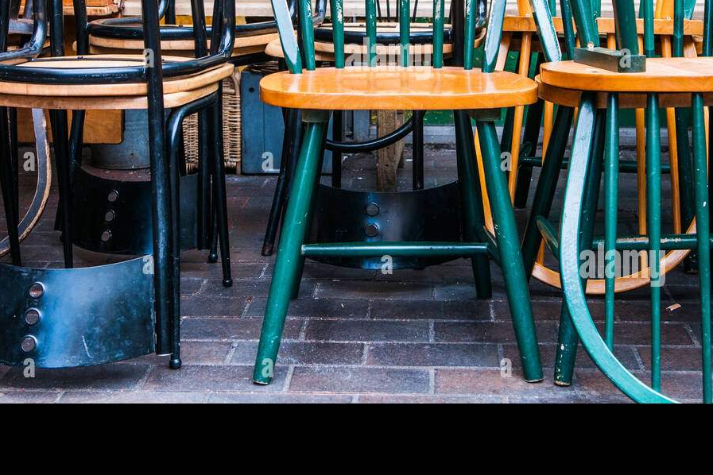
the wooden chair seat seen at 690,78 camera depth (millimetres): 1917
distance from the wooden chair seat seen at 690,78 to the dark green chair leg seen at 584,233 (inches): 12.0
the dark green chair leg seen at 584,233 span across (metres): 0.046
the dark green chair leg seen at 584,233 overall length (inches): 16.3
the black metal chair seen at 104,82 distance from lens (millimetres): 2212
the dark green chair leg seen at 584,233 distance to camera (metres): 2.071
